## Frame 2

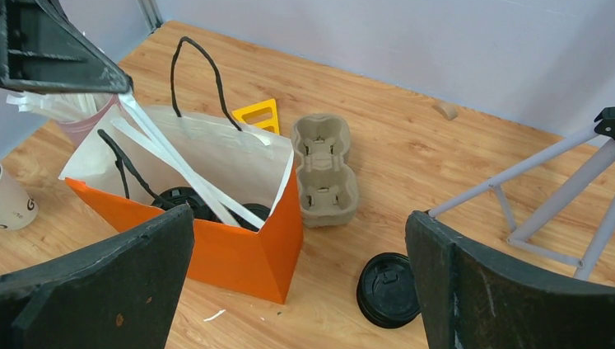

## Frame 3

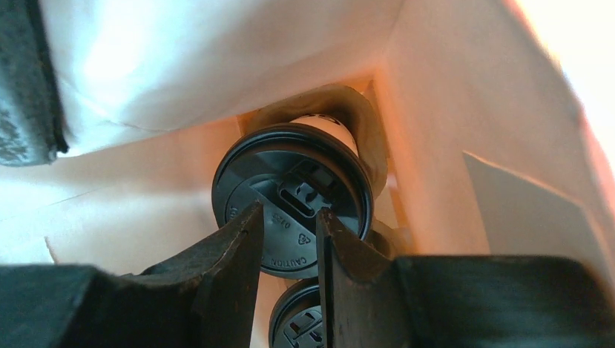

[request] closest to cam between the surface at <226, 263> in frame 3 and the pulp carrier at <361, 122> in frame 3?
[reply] The surface at <226, 263> in frame 3
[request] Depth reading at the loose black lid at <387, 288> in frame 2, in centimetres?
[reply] About 48.2 cm
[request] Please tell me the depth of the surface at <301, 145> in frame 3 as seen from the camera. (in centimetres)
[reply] About 12.1 cm
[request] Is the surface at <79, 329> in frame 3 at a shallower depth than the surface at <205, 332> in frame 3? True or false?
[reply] True
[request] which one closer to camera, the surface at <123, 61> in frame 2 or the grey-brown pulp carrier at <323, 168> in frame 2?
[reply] The grey-brown pulp carrier at <323, 168> in frame 2
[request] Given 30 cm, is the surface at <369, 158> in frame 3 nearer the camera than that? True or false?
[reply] True
